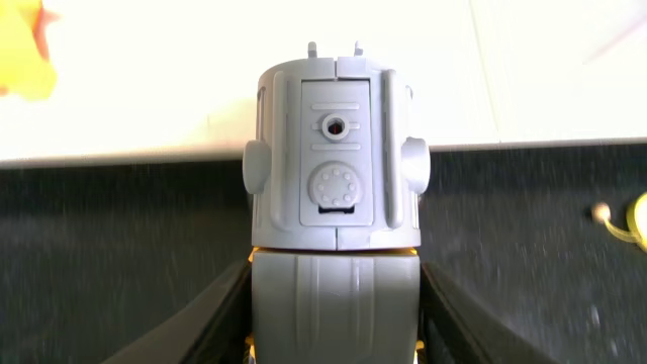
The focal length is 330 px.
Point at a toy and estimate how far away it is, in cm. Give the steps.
Location: (336, 165)
Endpoints: (253, 203), (417, 202)
Size in pixels = √((417 - 253)² + (203 - 202)²) = 164 px
Physical size ≈ 4.2 cm
Depth = focal length × physical size / size in pixels = 330 × 4.2 / 164 = 8.5 cm
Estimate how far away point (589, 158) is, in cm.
29.3
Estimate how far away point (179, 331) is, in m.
0.062
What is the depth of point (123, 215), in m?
0.260
